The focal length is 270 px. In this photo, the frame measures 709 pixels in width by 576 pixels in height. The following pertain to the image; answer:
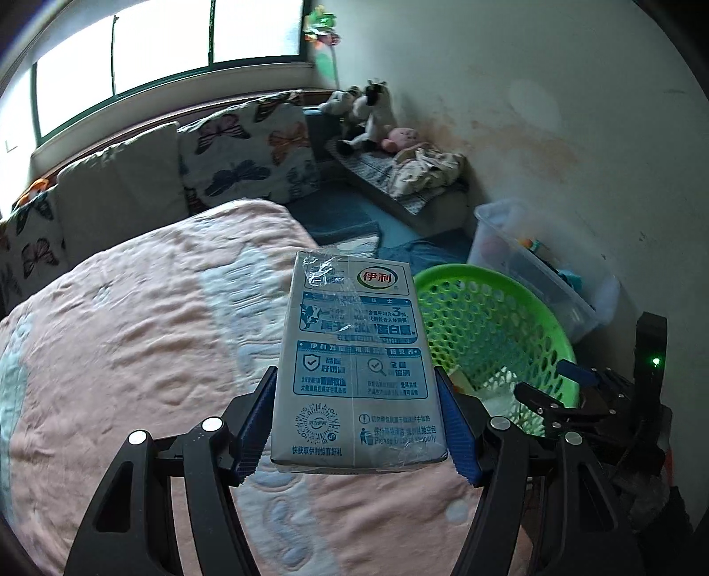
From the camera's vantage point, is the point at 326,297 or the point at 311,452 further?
the point at 326,297

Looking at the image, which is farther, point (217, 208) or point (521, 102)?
point (521, 102)

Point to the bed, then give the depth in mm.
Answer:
[133, 332], 252 mm

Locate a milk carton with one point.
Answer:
[355, 359]

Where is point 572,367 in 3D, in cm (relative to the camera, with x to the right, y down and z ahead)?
(24.8, 7.5, 22.9)

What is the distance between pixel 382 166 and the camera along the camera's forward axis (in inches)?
39.08

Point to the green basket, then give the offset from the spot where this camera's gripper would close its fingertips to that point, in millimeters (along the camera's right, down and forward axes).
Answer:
(501, 324), offset (239, 2, 265)

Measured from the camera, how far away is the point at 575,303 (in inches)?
18.28

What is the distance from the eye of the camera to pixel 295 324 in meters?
0.11

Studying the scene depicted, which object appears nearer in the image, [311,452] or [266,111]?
[311,452]

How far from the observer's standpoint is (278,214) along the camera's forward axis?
1.427 feet

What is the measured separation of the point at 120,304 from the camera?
0.908 feet

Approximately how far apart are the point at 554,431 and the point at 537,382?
24.0 centimetres

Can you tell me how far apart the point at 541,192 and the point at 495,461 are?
932 millimetres

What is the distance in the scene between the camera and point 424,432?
0.09 m

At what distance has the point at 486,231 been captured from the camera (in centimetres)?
61.5

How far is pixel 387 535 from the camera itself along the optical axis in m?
0.15

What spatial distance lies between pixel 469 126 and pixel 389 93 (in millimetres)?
410

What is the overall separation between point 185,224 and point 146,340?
24.3 centimetres

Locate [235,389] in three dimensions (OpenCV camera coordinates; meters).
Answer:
(-0.111, 0.083, 0.232)
